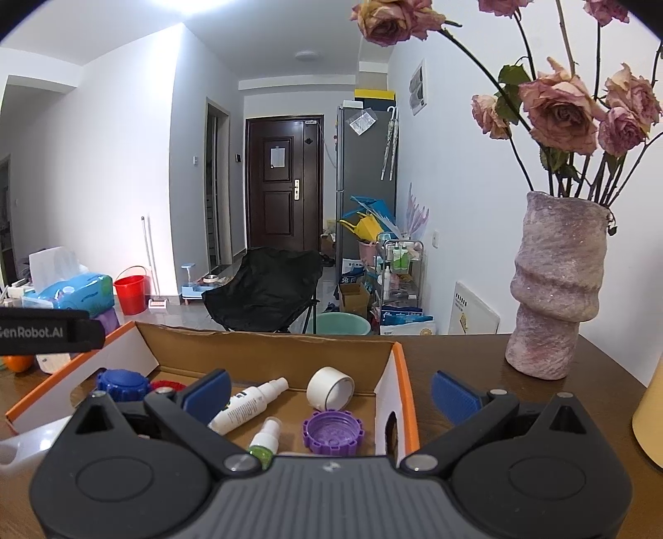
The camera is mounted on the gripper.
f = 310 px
### how far is the spot at pixel <390, 180> from the pink vase at pixel <555, 290> in real life
In meters, please. Just the number.
2.67

### Depth estimate for the spot at pixel <401, 109>, please. In meters, please. Just the number.
2.31

### What's the z-distance of the pink vase at pixel <555, 290> from the camera? In meters, please. Just the number.
0.30

